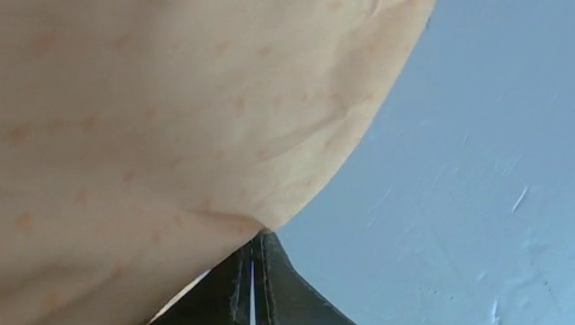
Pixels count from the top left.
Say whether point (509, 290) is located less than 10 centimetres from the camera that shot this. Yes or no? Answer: no
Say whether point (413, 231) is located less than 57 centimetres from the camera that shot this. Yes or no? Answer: yes
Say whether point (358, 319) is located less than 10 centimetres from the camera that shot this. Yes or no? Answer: no
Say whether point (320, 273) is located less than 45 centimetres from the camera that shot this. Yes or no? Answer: yes
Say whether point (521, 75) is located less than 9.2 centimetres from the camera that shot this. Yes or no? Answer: no
